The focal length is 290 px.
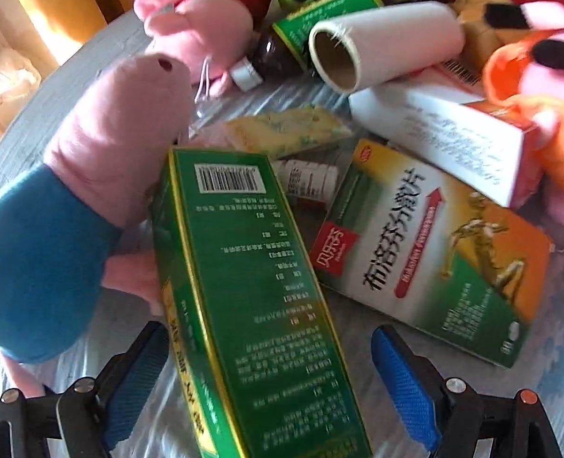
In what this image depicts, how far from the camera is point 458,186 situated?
0.470 feet

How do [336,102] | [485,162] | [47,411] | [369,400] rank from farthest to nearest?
1. [336,102]
2. [369,400]
3. [485,162]
4. [47,411]

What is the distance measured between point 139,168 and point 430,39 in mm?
179

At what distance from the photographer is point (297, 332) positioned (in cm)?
10.6

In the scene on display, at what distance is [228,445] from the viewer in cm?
8.2

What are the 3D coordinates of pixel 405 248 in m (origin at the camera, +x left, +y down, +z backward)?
(-0.065, 0.010, -0.142)

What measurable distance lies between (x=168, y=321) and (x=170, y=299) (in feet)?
0.043

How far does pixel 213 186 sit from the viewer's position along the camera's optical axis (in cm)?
12.0

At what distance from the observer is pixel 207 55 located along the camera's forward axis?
195 millimetres

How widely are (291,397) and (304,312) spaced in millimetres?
34

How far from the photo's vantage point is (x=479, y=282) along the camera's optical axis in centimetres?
13.1

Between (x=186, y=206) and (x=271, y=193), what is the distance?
40mm

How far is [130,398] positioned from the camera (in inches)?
2.85

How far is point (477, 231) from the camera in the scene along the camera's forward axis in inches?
5.39

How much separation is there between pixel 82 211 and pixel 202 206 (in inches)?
2.41

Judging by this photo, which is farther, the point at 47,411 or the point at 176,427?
the point at 176,427

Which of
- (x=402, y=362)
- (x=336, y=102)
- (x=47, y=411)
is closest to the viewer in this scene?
(x=47, y=411)

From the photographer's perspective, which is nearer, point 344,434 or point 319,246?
point 344,434

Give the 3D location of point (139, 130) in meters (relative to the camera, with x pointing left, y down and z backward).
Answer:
(0.063, -0.045, -0.113)

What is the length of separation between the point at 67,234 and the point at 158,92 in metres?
0.077

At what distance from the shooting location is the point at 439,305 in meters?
0.133

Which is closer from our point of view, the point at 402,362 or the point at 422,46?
the point at 402,362

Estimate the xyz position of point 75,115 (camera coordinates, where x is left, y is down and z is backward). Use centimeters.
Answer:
(9.5, -5.5, -10.3)
